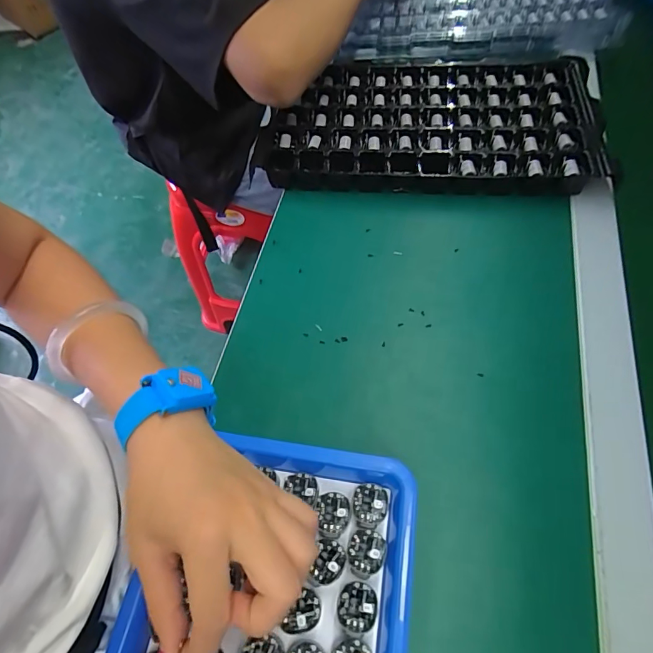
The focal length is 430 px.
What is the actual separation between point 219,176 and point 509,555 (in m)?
0.66

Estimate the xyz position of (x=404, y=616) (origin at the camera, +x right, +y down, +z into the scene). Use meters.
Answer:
(0.051, 0.187, 0.276)

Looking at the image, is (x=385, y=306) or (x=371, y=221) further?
(x=371, y=221)

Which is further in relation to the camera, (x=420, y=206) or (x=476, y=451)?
(x=420, y=206)

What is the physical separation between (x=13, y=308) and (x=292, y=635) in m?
0.28

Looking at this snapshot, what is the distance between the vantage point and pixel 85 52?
0.58 m

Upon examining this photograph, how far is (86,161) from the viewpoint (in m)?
1.50

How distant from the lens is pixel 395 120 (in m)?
0.48

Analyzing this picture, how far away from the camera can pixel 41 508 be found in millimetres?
225

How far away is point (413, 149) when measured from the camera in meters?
0.46

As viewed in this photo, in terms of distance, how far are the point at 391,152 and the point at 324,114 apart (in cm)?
10.0

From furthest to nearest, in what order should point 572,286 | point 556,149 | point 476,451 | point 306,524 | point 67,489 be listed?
point 556,149
point 572,286
point 476,451
point 67,489
point 306,524

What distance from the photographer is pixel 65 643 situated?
0.23 meters

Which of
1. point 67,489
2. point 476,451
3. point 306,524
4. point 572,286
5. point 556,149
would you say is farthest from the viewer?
point 556,149

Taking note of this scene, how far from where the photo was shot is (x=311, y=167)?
45.2cm

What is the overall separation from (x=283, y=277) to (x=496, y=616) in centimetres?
31.2

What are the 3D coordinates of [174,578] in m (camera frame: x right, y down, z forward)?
(-0.077, 0.129, 0.219)

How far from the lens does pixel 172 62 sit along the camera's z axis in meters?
0.48

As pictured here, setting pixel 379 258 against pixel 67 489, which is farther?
pixel 379 258

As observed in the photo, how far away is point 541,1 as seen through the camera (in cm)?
54.7

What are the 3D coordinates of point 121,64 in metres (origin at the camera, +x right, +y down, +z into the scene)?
(-0.268, -0.343, 0.561)

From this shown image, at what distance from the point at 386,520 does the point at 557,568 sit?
0.11 metres

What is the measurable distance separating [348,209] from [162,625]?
0.38 m
